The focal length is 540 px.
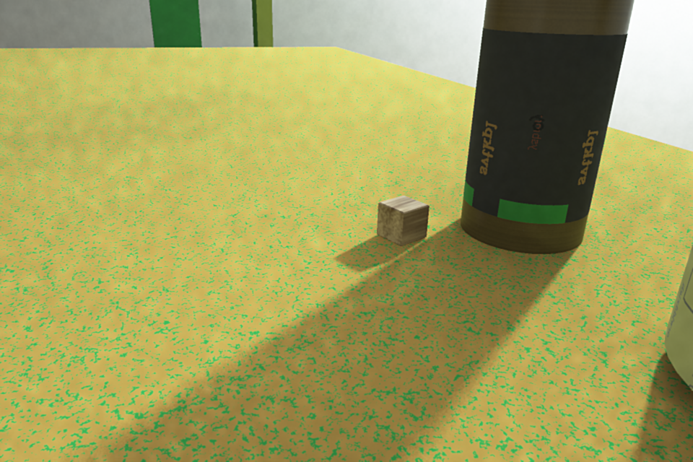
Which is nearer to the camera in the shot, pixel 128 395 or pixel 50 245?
pixel 128 395

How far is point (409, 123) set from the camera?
0.494 m

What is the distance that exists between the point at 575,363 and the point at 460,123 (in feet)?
1.183

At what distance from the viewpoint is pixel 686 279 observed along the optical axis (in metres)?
0.161

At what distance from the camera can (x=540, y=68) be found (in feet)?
0.707

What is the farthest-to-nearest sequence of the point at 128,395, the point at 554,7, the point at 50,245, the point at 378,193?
1. the point at 378,193
2. the point at 50,245
3. the point at 554,7
4. the point at 128,395

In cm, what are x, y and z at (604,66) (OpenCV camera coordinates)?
(10.3, -6.6, 21.6)

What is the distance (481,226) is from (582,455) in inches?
5.14

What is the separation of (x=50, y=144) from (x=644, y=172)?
1.390 feet

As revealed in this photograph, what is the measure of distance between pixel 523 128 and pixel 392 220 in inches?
2.73

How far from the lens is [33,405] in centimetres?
14.9

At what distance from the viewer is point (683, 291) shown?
6.37 inches

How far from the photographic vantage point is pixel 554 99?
21.8 centimetres

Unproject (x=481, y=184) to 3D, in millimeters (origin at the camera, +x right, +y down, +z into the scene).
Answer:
(62, -21, 249)

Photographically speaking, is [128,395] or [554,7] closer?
[128,395]

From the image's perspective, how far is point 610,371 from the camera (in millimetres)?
169

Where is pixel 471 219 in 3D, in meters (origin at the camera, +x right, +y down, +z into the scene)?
(0.060, -0.006, 0.259)

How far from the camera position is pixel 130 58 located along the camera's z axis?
912 mm

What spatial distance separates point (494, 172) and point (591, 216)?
8.4cm

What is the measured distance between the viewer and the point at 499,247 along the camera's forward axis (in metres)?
0.250

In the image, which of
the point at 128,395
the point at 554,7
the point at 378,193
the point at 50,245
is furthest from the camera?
the point at 378,193

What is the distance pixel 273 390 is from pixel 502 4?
0.174m
